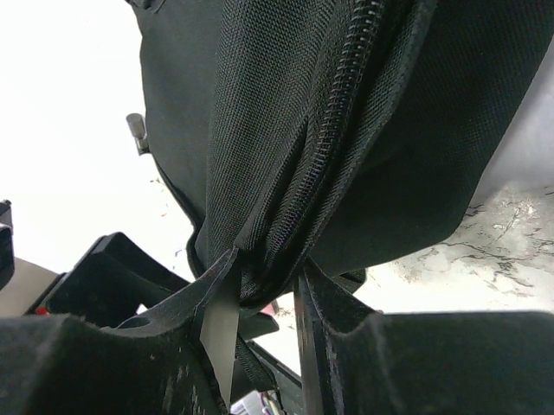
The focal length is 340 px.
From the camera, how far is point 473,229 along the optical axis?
149 mm

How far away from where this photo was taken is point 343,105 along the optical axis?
10.4cm

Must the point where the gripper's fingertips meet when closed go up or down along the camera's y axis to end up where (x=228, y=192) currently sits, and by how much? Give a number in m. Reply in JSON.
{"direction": "up", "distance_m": 0.028}

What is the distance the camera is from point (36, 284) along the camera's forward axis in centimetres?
19.1

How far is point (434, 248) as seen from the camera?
0.564 ft

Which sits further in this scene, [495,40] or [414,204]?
[414,204]

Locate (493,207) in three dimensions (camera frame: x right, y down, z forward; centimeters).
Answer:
(8.8, -0.1, 13.8)

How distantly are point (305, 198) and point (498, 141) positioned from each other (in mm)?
76

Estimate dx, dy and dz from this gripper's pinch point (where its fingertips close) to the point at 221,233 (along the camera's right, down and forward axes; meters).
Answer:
(-0.025, -0.007, 0.028)

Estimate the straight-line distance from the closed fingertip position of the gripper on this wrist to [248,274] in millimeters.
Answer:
12

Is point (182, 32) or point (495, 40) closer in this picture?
point (495, 40)

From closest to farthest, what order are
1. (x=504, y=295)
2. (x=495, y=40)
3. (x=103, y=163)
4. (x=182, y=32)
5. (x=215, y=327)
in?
(x=215, y=327)
(x=495, y=40)
(x=504, y=295)
(x=182, y=32)
(x=103, y=163)

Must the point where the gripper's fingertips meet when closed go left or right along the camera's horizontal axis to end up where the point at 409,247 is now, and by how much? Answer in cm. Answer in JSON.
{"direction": "right", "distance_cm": 7.0}

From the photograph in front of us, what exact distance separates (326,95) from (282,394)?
531 millimetres

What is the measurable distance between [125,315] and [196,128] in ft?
0.454

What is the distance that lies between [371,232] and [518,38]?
0.095 meters

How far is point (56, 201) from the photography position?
736mm

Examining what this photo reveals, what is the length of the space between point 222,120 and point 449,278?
135 mm

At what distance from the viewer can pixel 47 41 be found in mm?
739

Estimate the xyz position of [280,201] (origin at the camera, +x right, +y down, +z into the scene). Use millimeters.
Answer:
(0, -3, 132)

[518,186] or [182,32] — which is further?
[182,32]

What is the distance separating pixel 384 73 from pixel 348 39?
15 mm

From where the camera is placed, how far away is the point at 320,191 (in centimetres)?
11.8

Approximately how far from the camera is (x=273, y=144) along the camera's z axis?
0.452 ft

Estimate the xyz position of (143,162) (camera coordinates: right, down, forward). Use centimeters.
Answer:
(-32.8, -11.5, 81.3)

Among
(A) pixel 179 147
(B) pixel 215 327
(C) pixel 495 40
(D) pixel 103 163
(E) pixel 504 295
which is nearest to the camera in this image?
(B) pixel 215 327

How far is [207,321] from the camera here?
7.9 centimetres
